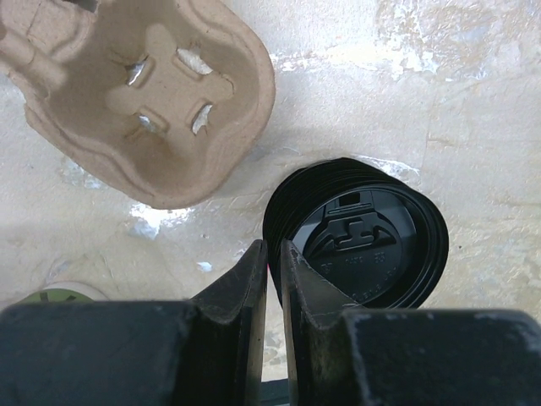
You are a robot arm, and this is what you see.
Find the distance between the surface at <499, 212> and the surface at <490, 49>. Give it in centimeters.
11.1 cm
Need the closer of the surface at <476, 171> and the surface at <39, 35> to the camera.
The surface at <39, 35>
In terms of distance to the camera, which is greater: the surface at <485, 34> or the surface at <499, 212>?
The surface at <499, 212>
